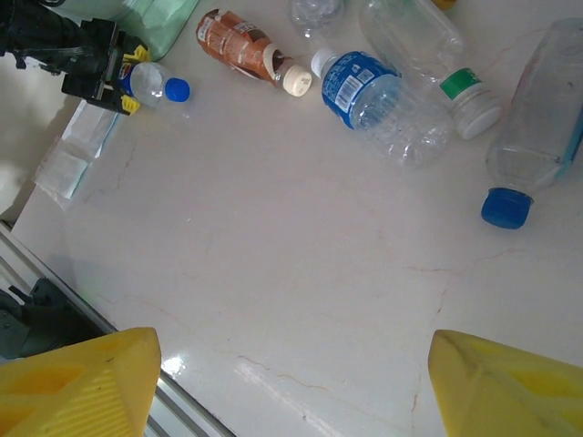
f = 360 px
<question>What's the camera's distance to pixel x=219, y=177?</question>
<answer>44.3 centimetres</answer>
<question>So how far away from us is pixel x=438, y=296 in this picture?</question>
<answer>30.3 centimetres</answer>
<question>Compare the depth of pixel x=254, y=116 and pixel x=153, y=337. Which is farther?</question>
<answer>pixel x=254, y=116</answer>
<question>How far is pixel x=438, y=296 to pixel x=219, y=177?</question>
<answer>28.1 centimetres</answer>
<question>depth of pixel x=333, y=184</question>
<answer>37.4 centimetres</answer>
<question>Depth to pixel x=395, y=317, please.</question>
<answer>31.3 centimetres</answer>
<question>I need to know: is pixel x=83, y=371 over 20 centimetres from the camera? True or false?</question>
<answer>false</answer>
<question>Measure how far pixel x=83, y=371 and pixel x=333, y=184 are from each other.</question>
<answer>32.4 centimetres</answer>
